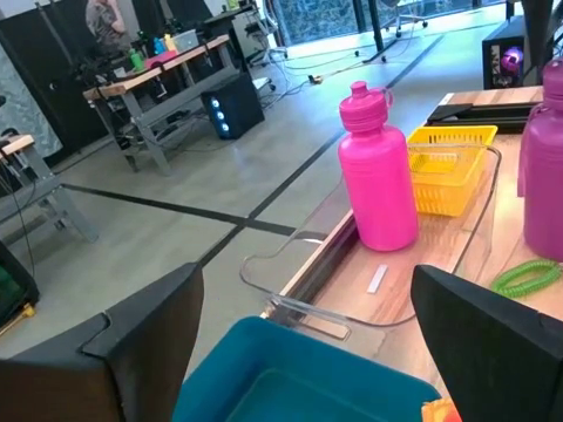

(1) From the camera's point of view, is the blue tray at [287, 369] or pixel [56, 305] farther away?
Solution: pixel [56, 305]
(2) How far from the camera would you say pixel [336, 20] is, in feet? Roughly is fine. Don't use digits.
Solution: seventeen feet
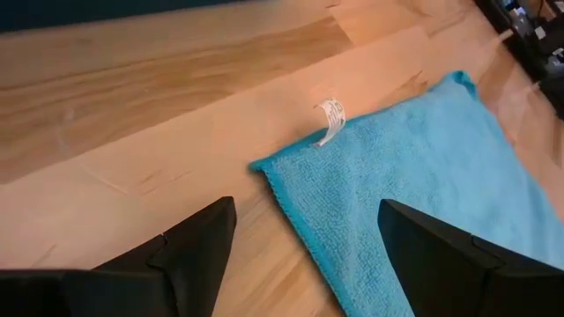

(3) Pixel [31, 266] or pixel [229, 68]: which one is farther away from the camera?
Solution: pixel [229, 68]
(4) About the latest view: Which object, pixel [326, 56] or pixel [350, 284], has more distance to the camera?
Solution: pixel [326, 56]
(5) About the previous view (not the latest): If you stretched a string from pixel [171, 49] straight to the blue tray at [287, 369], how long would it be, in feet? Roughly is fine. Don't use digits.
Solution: twelve feet
